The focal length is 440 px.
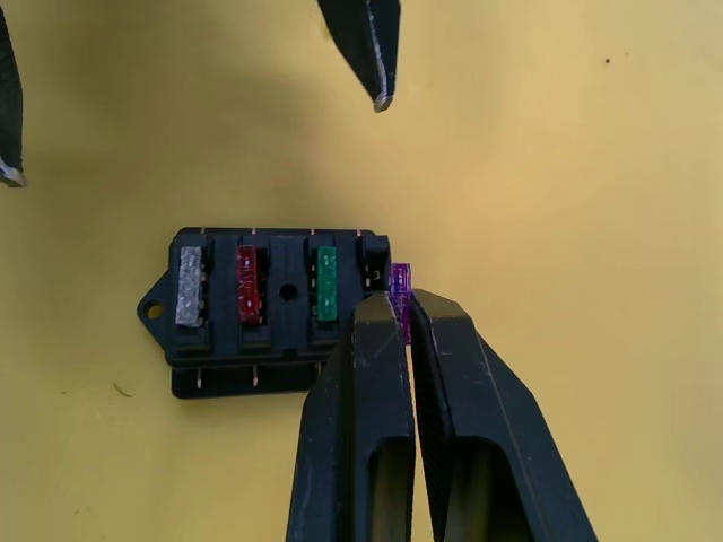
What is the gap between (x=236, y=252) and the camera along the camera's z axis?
0.134m

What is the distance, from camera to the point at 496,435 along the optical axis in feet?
0.198

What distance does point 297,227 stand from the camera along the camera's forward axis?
15.2cm

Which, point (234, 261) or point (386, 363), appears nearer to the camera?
point (386, 363)

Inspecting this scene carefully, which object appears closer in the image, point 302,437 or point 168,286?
point 302,437

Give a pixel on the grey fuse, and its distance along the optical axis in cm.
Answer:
[189, 287], 12.4 cm

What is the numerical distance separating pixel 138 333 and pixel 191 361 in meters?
0.021

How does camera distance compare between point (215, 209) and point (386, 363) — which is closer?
point (386, 363)

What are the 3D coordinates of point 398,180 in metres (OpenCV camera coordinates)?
(0.014, -0.033, 0.166)

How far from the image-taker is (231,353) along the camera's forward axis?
0.127 metres

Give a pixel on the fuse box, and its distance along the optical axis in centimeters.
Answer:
(278, 304), 13.3 centimeters

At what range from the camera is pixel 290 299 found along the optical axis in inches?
5.34

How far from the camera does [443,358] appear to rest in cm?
7.1

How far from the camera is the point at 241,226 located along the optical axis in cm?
14.8

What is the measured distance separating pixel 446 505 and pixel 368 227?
0.106 m

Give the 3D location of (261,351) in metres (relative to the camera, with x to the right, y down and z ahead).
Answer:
(-0.029, 0.024, 0.129)

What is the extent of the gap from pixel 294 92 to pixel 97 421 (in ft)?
0.417

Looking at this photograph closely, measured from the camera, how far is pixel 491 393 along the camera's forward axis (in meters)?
0.066

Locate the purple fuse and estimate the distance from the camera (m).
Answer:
(401, 297), 0.100 m
